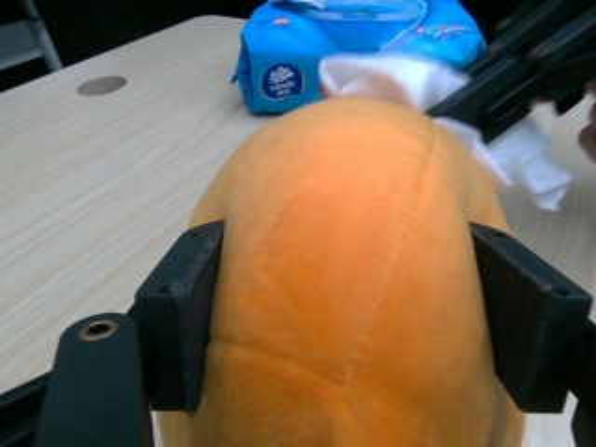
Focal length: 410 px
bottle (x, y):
bottle not visible
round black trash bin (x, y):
no round black trash bin in view
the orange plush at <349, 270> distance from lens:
7.5cm
